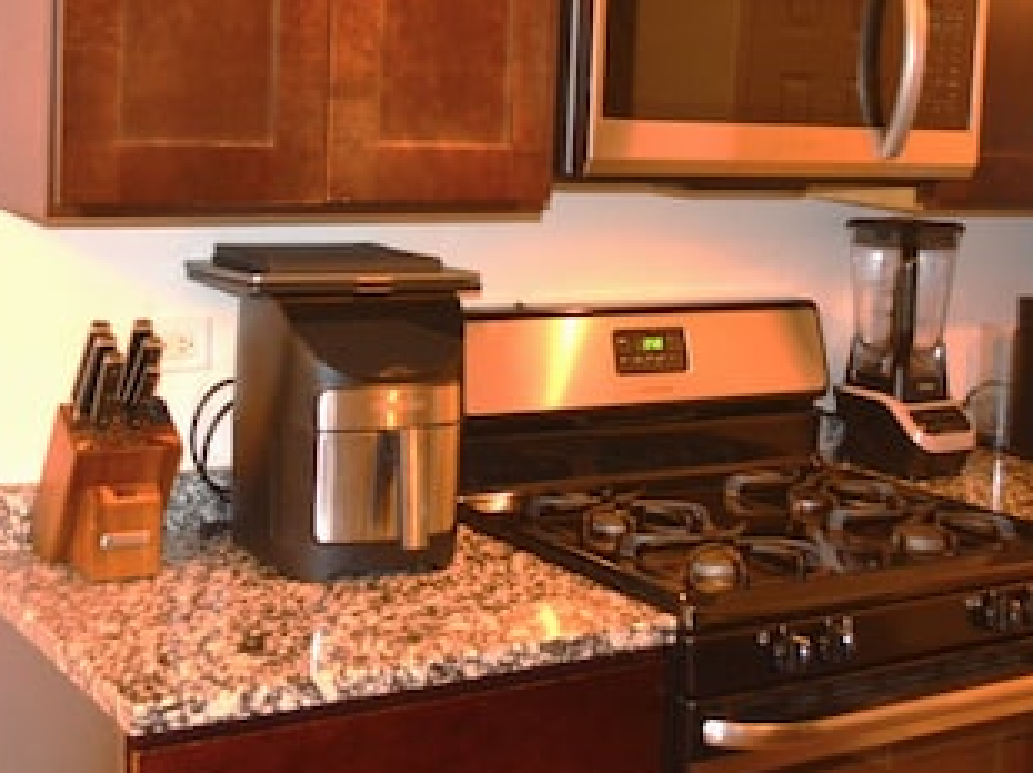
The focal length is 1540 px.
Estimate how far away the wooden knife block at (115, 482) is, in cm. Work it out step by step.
Edges: (120, 417), (120, 581)
Real size ≈ 20.4 cm
Size in the image = 581 - 417 = 164 px
Depth = focal length × real size / size in the image = 1540 × 20.4 / 164 = 191.6 cm
